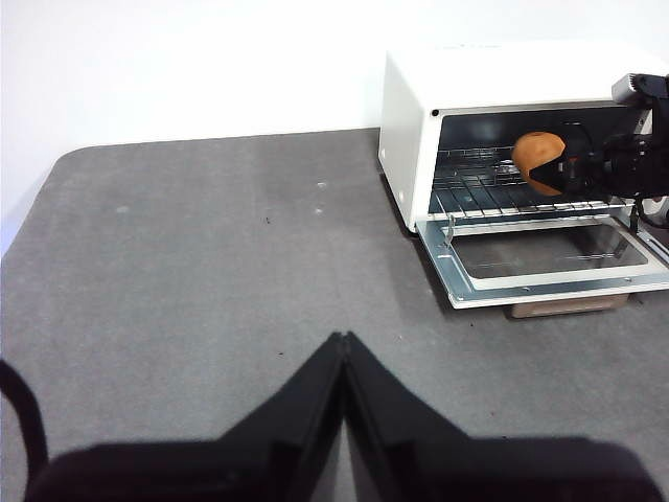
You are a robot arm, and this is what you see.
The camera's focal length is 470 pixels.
Operator: I want to know how far the potato located at (x=537, y=161) is from the camera. (in centimetres) Roughly is fine. Write numbers in words.
Robot: Fifty-nine centimetres.
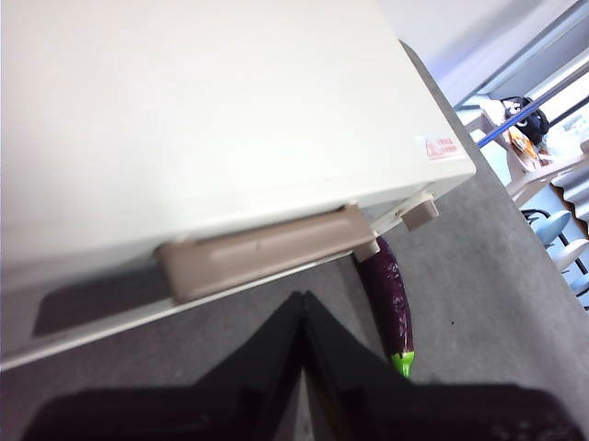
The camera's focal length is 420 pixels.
Operator: I want to know how far the beige bar handle located at (x=262, y=251) is from the camera. (in centimetres) Roughly is fine. Write numbers in words.
Robot: Twenty-one centimetres.
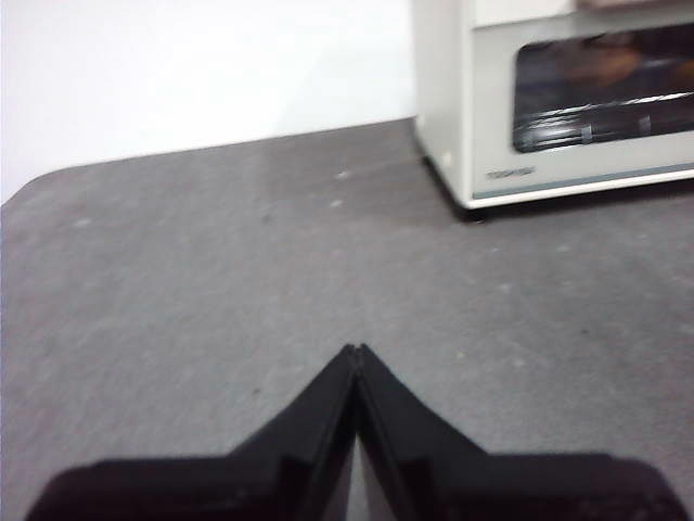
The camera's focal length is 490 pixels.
Operator: I want to know how far the spot at pixel (x=639, y=254) is from the camera. (in centimetres) Roughly is fine. Write numbers in words.
Robot: Thirty-nine centimetres.
